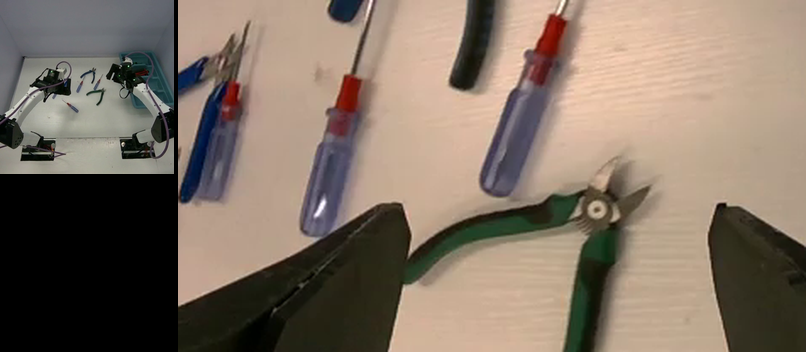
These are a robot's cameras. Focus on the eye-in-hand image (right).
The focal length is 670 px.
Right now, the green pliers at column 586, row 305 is 20.0 centimetres from the gripper tips.
